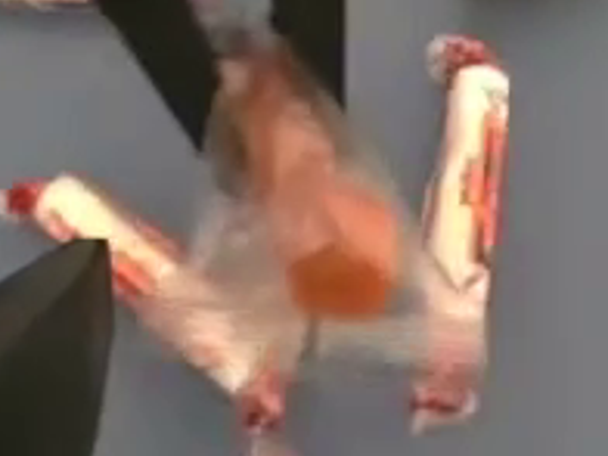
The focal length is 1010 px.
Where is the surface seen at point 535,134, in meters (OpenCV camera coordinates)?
(0.049, -0.020, 0.213)

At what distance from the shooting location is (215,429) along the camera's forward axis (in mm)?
184

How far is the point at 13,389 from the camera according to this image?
0.08m

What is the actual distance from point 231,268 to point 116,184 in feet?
0.26

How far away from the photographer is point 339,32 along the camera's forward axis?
136mm

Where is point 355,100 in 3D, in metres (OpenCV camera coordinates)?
(0.011, -0.029, 0.223)

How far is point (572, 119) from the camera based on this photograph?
0.703 feet

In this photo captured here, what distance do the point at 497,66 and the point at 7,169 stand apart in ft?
0.36

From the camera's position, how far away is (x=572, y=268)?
19.5 centimetres

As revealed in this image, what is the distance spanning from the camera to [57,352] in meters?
0.09

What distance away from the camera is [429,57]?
227 mm

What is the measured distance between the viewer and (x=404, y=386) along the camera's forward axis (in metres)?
0.18

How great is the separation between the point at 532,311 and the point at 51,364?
0.12 metres

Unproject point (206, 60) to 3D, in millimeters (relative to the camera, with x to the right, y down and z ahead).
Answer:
(-13, -23, 134)

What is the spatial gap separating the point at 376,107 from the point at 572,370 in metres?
0.07

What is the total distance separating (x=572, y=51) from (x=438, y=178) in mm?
51

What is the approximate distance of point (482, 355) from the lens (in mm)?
187

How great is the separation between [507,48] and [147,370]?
10.7cm
